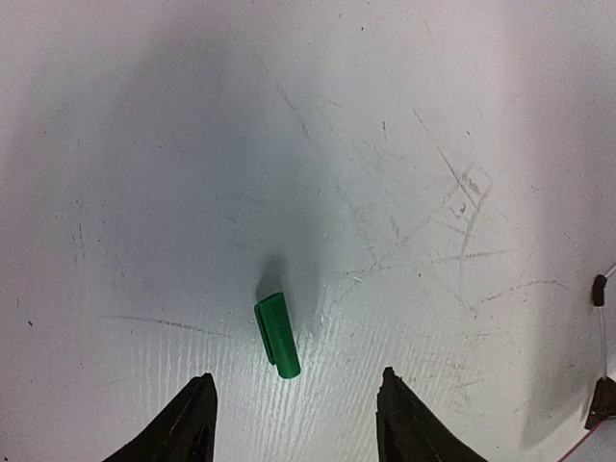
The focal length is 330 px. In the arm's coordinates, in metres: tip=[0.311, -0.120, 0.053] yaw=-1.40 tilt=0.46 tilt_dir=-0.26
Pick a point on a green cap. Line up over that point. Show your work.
Green cap: at (270, 310)
Spot straight below the gripper: (278, 334)
Offset right in the picture ≈ -0.003 m
Offset up in the picture ≈ 0.012 m
Picture right, in the arm's axes = (cos(yaw), sin(yaw)) = (cos(-1.40), sin(-1.40)) = (0.170, -0.985)
Picture up, in the arm's axes = (-sin(yaw), cos(yaw)) = (0.985, 0.170)
Move = offset right * picture right + offset up * picture up = -0.003 * (0.170, -0.985) + 0.012 * (0.985, 0.170) = (0.011, 0.005) m
Goal = tip + move = (0.311, -0.120) + (0.011, 0.005) = (0.322, -0.115) m
Distance to move = sqrt(0.011^2 + 0.005^2) = 0.012 m
Lined up already (within 0.02 m)? 0.012 < 0.02, so yes
